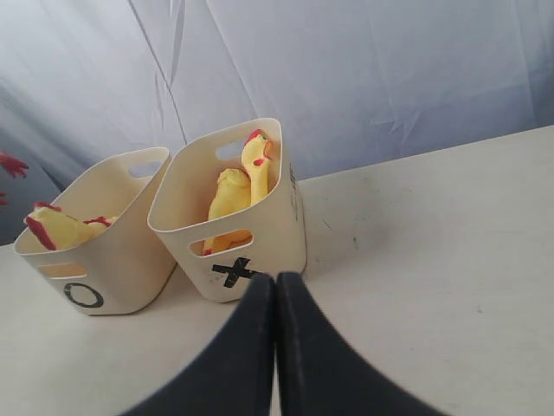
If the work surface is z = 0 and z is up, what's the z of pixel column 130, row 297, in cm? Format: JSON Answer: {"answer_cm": 3.1}
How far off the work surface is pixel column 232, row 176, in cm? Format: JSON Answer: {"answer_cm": 8.8}
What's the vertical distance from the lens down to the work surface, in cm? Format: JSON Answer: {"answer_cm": 39.0}
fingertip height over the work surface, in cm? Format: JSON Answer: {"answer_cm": 30.2}
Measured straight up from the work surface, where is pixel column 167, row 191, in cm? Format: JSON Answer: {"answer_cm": 13.2}
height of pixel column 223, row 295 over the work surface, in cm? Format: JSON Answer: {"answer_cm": 2.0}
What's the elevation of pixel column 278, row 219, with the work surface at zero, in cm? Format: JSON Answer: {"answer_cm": 10.6}
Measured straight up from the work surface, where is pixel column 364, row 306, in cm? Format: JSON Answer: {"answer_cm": 0.0}
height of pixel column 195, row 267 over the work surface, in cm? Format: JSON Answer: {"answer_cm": 8.1}
